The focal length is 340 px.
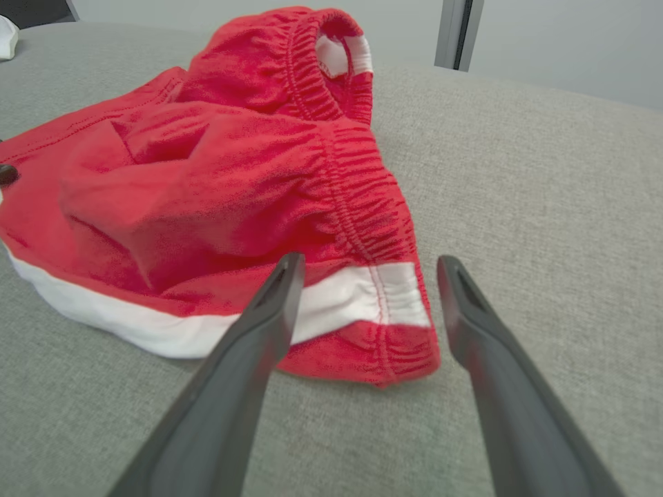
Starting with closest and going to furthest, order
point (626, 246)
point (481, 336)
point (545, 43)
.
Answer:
1. point (481, 336)
2. point (626, 246)
3. point (545, 43)

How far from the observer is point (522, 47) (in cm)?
50.6

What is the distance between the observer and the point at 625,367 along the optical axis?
11.6 centimetres

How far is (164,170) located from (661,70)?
674 mm

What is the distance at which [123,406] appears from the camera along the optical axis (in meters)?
0.13

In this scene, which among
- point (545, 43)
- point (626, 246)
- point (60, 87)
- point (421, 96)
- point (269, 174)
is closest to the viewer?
point (269, 174)

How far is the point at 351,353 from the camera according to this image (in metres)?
0.11

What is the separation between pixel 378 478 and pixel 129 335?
0.11 m

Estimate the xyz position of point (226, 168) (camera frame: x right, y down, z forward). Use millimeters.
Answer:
(-33, -26, 111)

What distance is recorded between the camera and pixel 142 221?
0.389 feet

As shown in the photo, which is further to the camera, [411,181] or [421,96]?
[421,96]

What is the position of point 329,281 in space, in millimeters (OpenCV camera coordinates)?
(-1, 11, 116)

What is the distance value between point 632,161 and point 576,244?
10.8cm

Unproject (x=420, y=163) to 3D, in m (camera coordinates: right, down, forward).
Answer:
(0.054, -0.053, 0.202)

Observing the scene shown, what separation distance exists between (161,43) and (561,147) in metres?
0.40

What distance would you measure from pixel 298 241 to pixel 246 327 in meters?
0.04

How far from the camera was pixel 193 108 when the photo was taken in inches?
5.97

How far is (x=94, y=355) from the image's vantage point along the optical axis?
14.4cm

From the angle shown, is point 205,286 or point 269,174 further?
point 205,286

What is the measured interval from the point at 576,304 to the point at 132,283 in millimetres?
186

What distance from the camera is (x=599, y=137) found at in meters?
0.22

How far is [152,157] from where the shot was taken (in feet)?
0.49

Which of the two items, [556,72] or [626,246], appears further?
[556,72]
